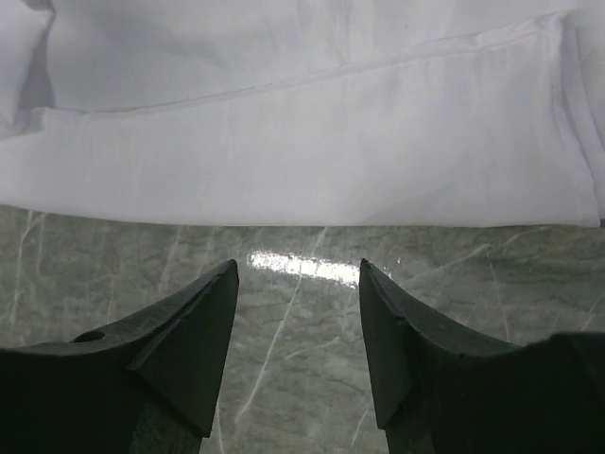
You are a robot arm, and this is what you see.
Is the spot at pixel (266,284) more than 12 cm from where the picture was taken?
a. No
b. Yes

b.

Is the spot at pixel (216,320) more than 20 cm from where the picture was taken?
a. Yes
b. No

b.

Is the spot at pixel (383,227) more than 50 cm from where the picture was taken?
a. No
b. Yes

a.

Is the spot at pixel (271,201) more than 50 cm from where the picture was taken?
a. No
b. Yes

a.

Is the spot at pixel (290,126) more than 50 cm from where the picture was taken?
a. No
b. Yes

a.

